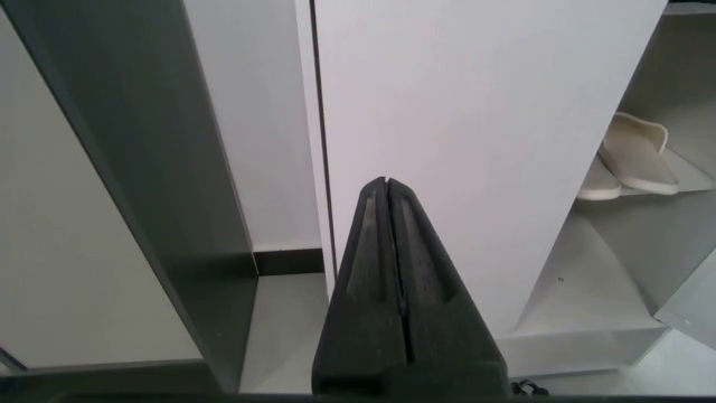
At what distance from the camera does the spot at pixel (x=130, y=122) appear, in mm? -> 323
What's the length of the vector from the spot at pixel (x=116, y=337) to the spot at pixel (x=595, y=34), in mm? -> 557
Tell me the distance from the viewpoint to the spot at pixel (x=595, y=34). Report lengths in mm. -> 244
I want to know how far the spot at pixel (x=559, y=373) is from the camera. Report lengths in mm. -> 570
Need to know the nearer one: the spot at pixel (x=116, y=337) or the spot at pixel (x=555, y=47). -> spot at pixel (x=555, y=47)
